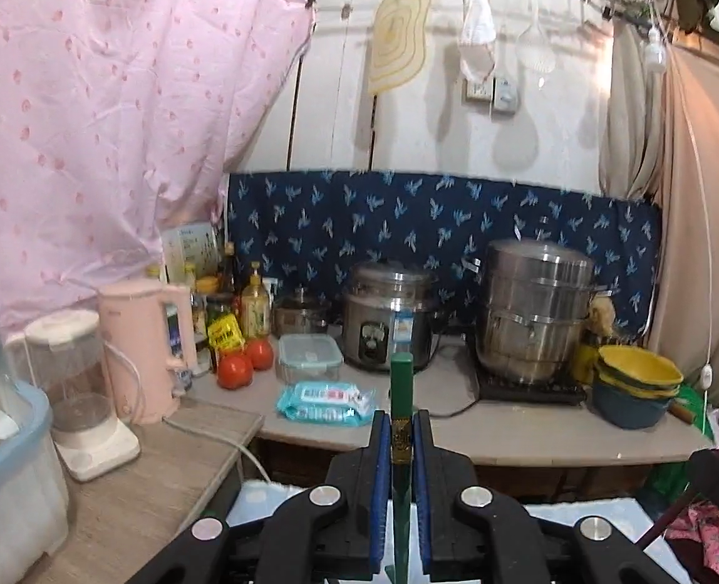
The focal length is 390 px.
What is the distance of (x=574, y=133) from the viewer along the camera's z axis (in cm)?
111.4

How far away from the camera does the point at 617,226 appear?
3.313ft

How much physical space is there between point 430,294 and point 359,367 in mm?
261

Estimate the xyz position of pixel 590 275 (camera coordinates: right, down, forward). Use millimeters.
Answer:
(541, -48, 791)

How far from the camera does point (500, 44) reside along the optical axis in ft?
3.56

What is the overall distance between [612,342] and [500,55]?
1.02 m

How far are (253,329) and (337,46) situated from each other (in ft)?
3.28

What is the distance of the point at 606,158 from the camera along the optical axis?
1087 millimetres

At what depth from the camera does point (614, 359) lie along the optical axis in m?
0.80

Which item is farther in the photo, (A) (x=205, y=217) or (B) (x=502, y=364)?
(A) (x=205, y=217)

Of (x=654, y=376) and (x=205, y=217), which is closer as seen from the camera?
(x=654, y=376)

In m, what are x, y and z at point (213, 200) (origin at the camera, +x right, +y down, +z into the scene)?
(-0.480, -0.302, 1.174)

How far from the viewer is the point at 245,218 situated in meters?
1.25

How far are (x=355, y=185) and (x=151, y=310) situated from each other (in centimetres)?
74.6

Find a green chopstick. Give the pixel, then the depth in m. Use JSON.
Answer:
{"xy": [401, 396], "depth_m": 0.114}

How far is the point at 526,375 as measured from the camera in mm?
836

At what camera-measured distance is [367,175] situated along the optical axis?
114.3cm

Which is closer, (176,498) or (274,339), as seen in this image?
(176,498)
